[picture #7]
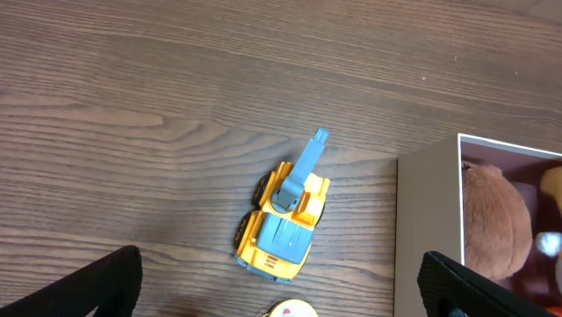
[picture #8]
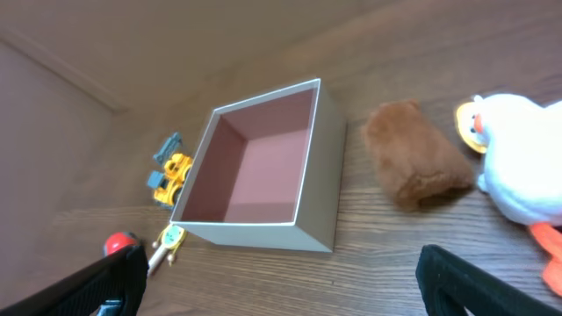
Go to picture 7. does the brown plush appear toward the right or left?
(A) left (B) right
B
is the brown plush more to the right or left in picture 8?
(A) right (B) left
A
